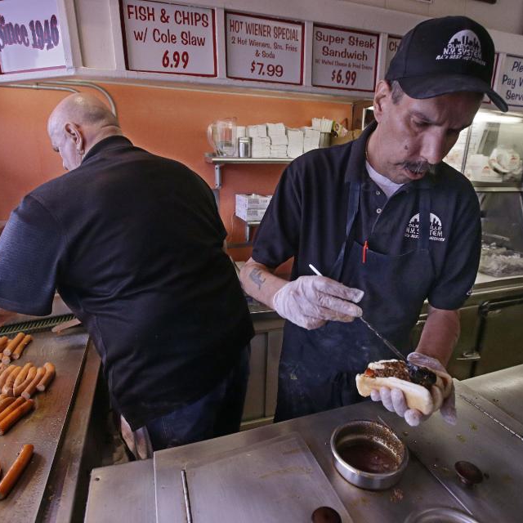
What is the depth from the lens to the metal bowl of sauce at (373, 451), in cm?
105.7
